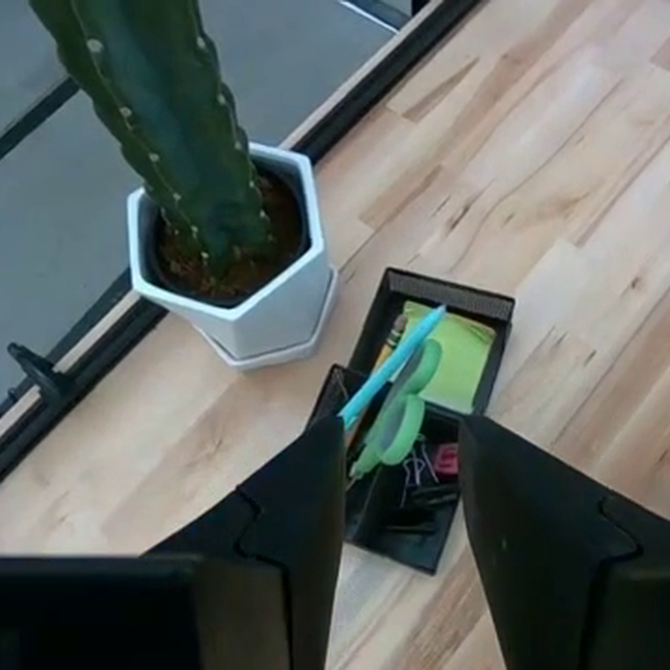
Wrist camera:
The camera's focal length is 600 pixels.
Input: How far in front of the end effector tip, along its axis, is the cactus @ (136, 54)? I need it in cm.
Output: 19.2 centimetres.
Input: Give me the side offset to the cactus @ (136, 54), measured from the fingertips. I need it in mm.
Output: Left: 104 millimetres.
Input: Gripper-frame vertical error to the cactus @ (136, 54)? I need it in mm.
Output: Up: 83 millimetres.
